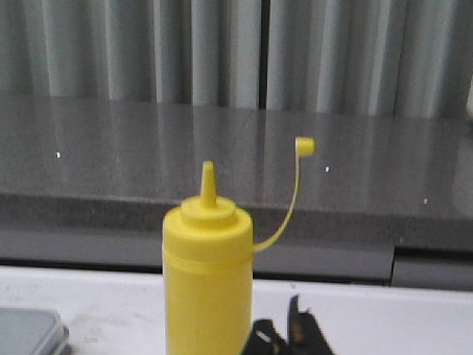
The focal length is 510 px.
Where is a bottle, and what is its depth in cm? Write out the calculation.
Position in the image: (208, 232)
Edges: (163, 255), (252, 288)
Span in pixels = √((252 - 163)² + (288 - 255)²) = 95 px
Physical span ≈ 6.7 cm
Depth = focal length × physical span / span in pixels = 510 × 6.7 / 95 = 36.0 cm
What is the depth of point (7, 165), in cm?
68.3
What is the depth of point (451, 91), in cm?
115.5
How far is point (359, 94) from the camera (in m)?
1.162
